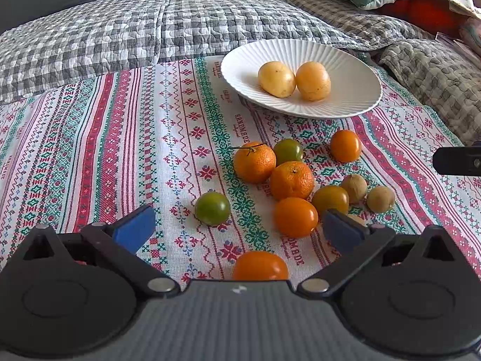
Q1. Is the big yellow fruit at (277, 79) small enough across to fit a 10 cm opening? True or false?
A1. True.

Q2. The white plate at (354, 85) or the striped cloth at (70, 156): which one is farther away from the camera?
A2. white plate

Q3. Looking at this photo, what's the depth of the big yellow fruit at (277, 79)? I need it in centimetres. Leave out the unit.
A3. 30.2

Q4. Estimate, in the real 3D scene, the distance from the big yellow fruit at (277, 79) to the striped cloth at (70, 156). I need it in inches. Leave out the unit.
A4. 10.2

